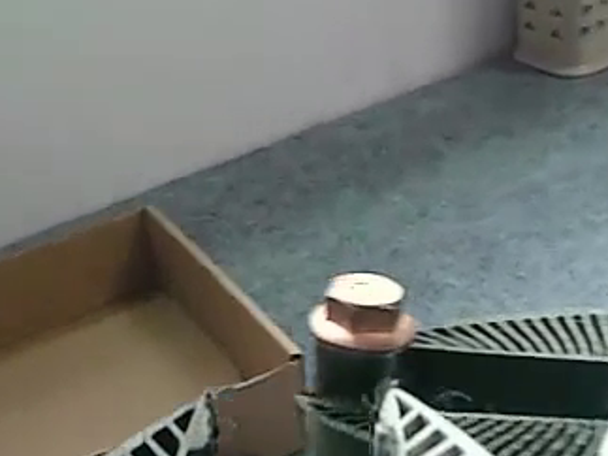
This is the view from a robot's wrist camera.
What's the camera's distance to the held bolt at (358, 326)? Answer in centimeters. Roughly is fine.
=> 16cm.
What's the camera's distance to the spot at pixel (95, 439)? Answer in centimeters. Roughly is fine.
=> 37cm.
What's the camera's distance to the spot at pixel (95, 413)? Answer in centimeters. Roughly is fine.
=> 39cm.
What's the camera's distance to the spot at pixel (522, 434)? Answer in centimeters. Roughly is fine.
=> 15cm.
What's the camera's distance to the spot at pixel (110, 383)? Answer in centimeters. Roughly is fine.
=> 40cm.
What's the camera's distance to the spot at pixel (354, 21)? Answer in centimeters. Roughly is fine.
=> 61cm.
